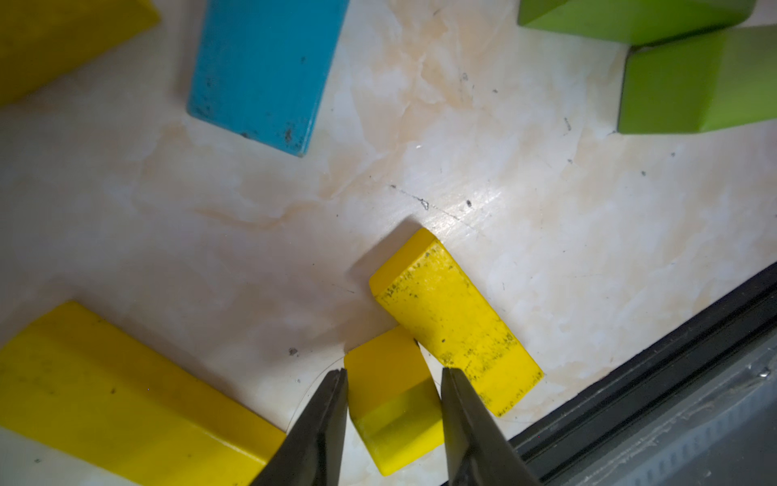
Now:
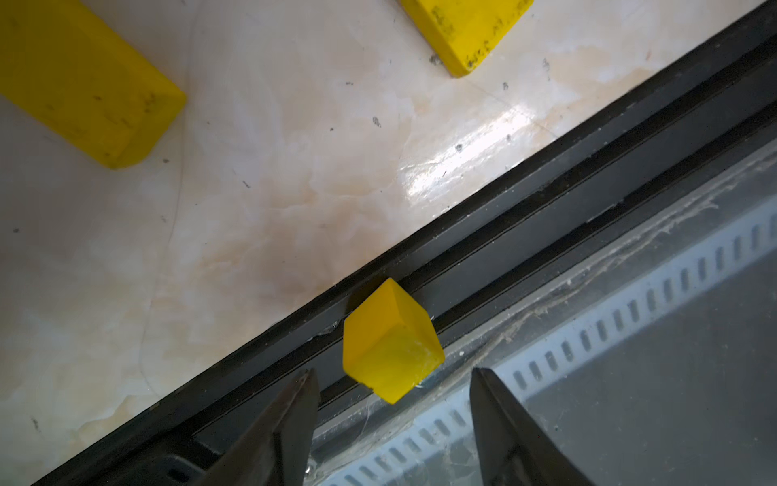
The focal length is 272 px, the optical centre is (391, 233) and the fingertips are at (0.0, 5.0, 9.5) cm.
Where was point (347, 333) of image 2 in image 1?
out of view
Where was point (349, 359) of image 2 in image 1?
out of view
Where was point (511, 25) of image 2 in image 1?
[528, 390]
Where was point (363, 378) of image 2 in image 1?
out of view
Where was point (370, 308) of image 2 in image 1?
out of view
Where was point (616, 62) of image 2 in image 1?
[591, 366]
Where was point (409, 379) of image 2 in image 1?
out of view
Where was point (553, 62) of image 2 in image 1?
[549, 373]
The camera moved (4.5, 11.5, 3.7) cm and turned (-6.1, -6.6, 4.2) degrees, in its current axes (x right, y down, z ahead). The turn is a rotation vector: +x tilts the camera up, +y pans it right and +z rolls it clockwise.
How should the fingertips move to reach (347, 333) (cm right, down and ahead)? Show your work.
Same point in image 1: out of view, so can't triangulate
Estimated depth ≈ 11.9 cm
Right of the camera ≈ -2.0 cm
Down from the camera ≈ 4.1 cm
From the fingertips = (right, down, depth) − fingertips = (-2.0, 4.1, 11.9) − (0.0, 5.0, 9.5) = (-2.0, -0.9, 2.4) cm
Is that point where the fingertips would close? no
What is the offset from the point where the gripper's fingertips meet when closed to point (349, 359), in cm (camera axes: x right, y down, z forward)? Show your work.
Same point in image 1: out of view, so can't triangulate
Estimated depth ≈ 10.8 cm
Right of the camera ≈ -1.7 cm
Down from the camera ≈ 4.7 cm
From the fingertips = (right, down, depth) − fingertips = (-1.7, 4.7, 10.8) − (0.0, 5.0, 9.5) = (-1.7, -0.3, 1.3) cm
Is that point where the fingertips would close? maybe
